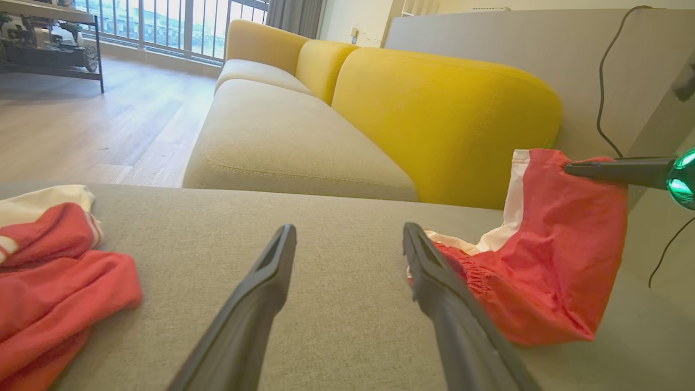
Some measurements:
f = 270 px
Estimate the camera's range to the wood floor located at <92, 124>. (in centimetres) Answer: Its depth is about 132.4 cm.
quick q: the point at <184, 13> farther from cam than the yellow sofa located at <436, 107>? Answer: Yes
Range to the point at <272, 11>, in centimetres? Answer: Its depth is about 314.8 cm.
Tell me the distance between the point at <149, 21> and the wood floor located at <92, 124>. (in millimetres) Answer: My estimate is 2539 mm.
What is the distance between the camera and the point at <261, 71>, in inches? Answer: About 73.9 in from the camera.
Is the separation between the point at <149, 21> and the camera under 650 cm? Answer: Yes
